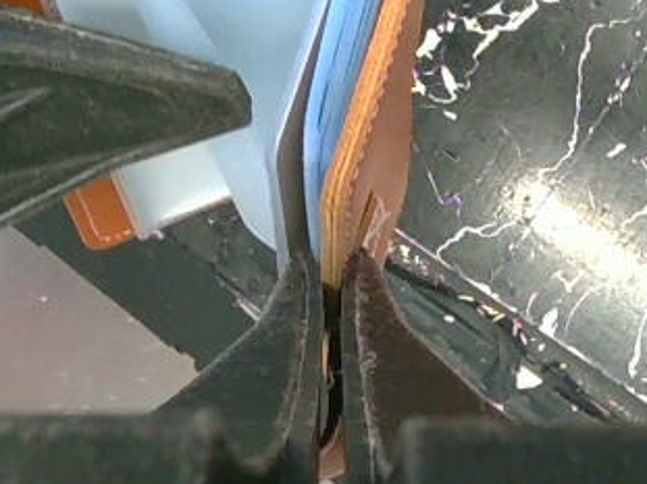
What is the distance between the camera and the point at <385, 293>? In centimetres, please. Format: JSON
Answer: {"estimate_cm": 12.4}
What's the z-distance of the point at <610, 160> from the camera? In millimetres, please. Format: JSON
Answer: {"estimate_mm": 359}
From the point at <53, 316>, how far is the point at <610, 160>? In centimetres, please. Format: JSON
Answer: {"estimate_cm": 34.2}
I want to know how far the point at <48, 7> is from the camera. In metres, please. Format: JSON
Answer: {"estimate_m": 0.146}
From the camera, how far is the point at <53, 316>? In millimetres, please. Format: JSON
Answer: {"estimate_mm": 513}
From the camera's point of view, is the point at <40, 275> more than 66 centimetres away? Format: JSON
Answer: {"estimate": false}
